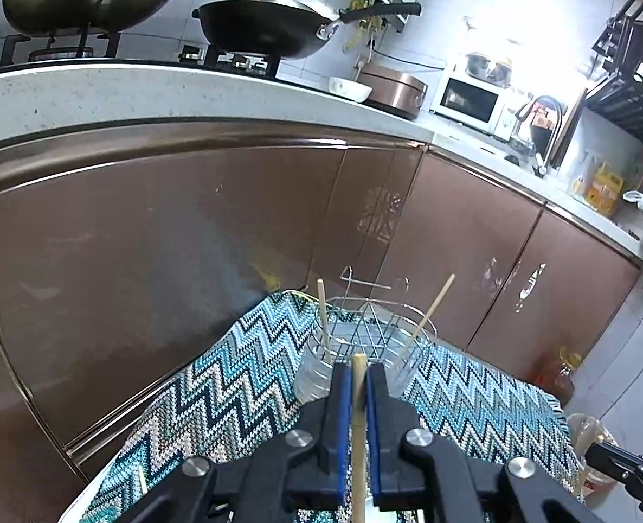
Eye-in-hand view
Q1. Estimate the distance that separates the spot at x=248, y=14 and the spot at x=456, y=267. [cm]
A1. 102.1

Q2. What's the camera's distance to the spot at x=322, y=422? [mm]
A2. 81

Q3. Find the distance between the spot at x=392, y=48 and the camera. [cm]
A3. 145.4

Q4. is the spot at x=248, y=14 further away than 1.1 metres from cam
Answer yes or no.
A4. no

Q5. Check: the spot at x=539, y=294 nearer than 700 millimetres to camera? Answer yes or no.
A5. no

